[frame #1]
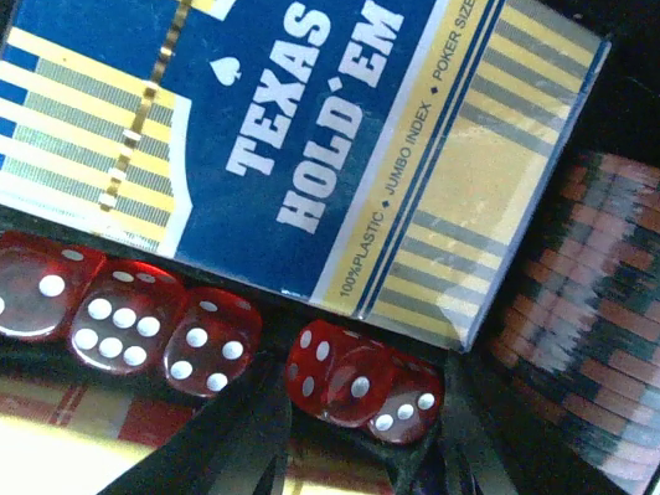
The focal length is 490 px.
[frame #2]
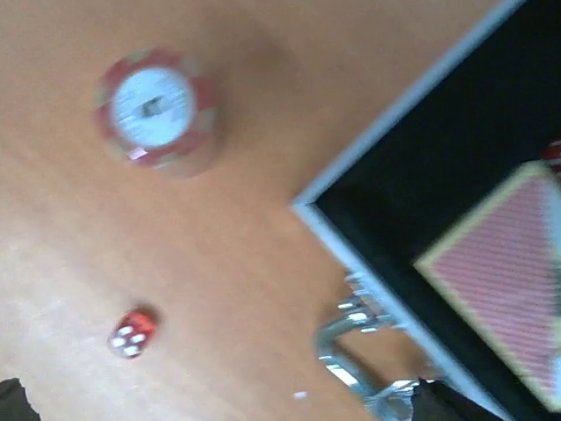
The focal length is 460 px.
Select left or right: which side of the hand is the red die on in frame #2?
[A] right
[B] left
B
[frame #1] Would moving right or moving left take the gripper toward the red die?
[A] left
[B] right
A
